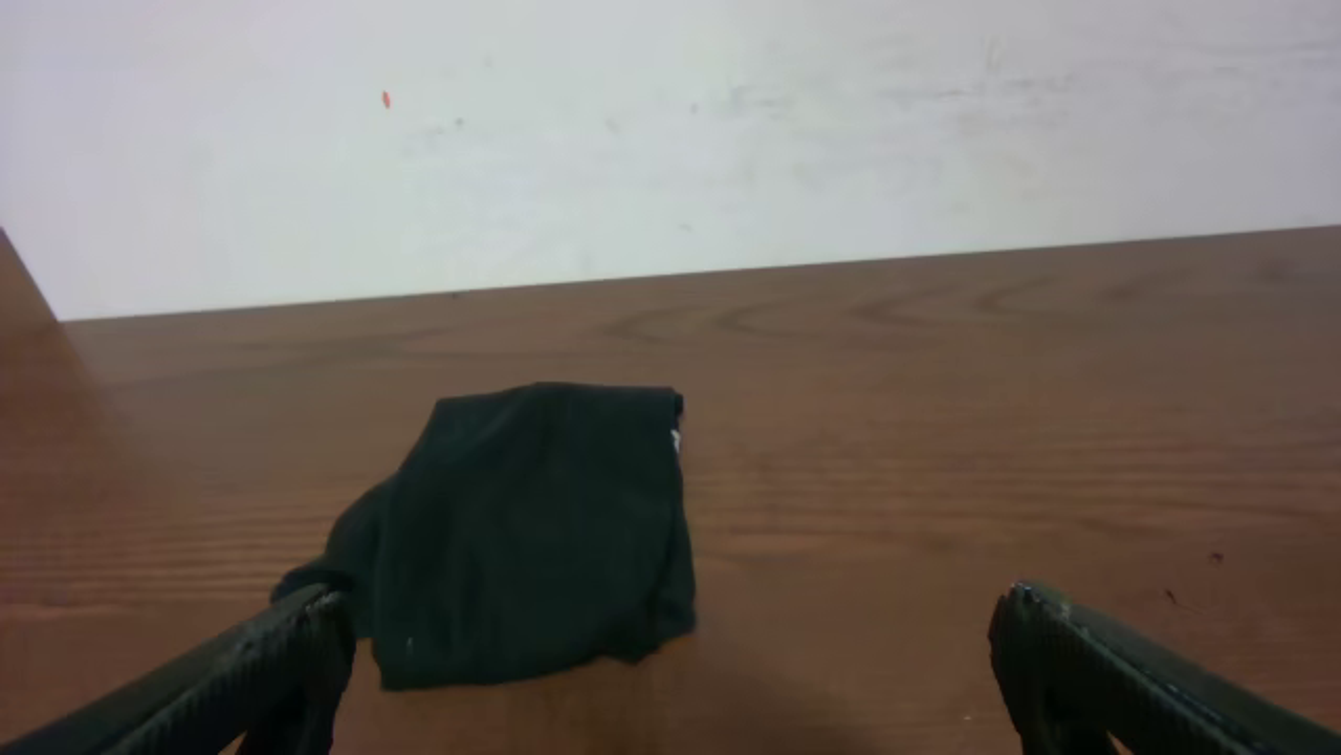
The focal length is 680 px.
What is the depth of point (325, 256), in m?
0.598
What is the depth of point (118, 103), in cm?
52.8
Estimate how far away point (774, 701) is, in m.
0.259
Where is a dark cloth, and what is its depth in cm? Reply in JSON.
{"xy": [510, 563], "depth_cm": 30.8}
